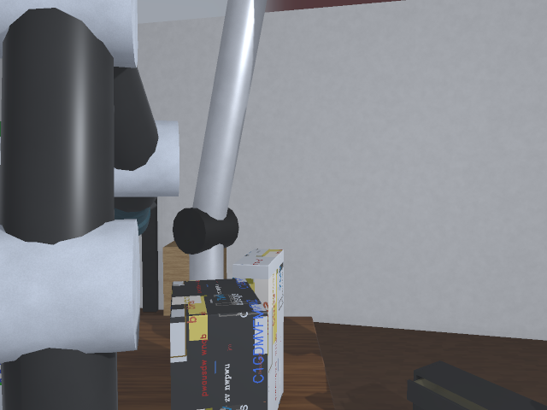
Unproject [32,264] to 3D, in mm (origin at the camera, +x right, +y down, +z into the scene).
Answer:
(-147, 36, 249)

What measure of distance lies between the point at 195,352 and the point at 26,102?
0.651 feet

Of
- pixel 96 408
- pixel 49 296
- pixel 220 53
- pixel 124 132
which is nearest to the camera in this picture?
pixel 49 296

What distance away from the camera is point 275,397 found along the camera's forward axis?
434 millimetres

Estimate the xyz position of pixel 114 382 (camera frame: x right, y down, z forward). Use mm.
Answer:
(-114, 128, 296)

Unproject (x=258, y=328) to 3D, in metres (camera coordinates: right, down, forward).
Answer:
(-0.011, 0.087, 0.289)

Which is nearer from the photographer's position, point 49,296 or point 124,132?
point 49,296

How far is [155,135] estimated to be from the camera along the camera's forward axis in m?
0.458

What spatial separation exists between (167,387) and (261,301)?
0.671 ft

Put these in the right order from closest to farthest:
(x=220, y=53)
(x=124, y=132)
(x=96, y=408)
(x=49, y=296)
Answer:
(x=49, y=296) → (x=96, y=408) → (x=124, y=132) → (x=220, y=53)

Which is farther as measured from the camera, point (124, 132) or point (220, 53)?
point (220, 53)

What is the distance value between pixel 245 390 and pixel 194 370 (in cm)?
4.0

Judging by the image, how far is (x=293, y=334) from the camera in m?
0.666

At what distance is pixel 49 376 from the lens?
0.258 meters

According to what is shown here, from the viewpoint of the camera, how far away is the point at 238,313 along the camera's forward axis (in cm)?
28.5

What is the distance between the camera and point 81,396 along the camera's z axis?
269mm

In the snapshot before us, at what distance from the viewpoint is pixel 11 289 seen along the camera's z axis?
0.794ft

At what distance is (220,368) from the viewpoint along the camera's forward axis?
0.933 ft

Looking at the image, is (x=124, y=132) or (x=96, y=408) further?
(x=124, y=132)

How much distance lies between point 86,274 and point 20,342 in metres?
0.055

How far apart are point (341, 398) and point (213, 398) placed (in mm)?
2143

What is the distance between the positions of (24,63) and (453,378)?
1.612 metres

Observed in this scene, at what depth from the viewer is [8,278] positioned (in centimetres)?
24.3
